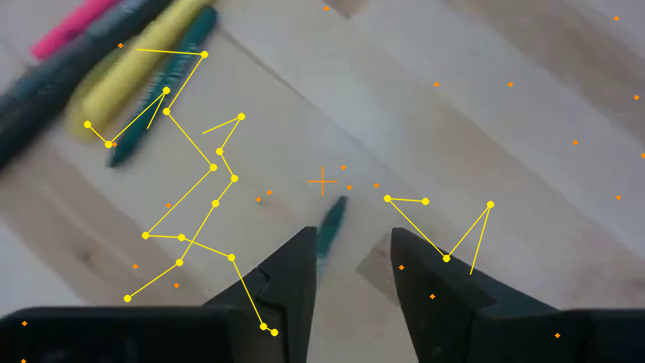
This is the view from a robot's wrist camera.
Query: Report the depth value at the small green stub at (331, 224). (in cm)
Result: approx. 14.1 centimetres
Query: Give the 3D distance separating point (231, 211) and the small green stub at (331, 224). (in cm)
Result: approx. 4.5 centimetres
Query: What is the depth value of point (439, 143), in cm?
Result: approx. 15.0 centimetres
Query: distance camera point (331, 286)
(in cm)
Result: approx. 14.2 centimetres
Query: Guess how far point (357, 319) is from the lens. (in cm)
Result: approx. 14.0 centimetres
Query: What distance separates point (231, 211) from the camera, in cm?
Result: approx. 14.6 centimetres
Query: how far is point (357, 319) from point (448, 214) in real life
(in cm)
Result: approx. 6.1 centimetres
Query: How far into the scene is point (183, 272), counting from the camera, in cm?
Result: approx. 14.3 centimetres
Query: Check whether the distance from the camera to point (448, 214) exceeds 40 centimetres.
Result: no
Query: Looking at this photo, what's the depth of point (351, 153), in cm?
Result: approx. 15.0 centimetres
